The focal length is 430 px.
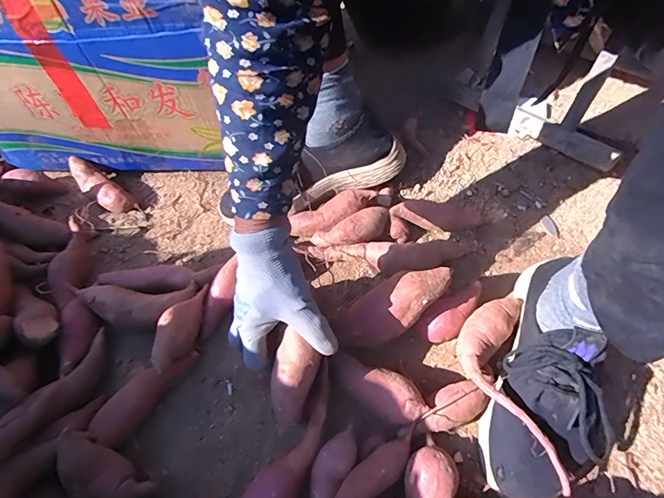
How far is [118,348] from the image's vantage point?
47.7 cm

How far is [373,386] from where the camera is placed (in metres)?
0.395

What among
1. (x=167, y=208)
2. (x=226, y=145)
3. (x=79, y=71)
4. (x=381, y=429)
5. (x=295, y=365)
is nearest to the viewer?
(x=226, y=145)

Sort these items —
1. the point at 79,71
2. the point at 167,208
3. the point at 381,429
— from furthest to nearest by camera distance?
the point at 167,208 → the point at 79,71 → the point at 381,429

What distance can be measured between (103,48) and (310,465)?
47.9 centimetres

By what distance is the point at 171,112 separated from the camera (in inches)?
21.31

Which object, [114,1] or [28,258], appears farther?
[28,258]

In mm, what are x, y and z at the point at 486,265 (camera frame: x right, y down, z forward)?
(182, 19, 505)

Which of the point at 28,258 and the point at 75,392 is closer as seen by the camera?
the point at 75,392

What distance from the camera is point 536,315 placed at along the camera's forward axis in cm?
38.8

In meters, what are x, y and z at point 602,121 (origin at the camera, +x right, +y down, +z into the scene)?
(0.385, -0.181, 0.611)

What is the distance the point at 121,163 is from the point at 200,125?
0.171 m

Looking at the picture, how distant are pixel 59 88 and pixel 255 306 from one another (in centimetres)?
40.7

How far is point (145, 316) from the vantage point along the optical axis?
0.461 metres

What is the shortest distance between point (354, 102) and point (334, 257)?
0.186 meters

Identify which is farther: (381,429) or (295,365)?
(381,429)

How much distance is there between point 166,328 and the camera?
442mm

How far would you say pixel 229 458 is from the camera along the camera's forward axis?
40.1 centimetres

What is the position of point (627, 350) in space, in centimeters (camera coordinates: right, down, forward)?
(20.0, 6.9, 29.0)

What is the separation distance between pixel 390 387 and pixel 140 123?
0.456m

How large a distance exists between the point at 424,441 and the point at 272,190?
263mm

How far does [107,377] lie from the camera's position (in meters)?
0.454

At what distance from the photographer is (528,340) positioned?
1.273ft
